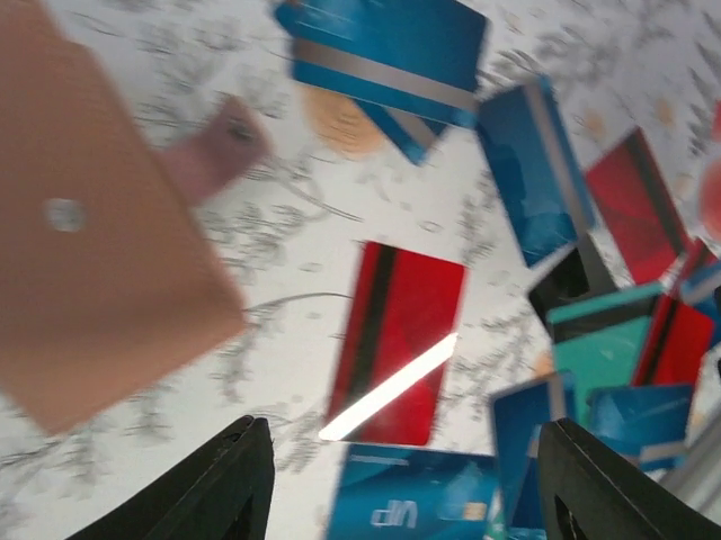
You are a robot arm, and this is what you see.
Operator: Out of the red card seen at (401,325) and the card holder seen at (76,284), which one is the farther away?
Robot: The red card.
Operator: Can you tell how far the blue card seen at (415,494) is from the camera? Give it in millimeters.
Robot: 223 mm.
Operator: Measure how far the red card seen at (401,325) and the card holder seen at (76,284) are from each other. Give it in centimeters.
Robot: 12.3 cm.
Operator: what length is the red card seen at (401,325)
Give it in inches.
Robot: 3.4 in.
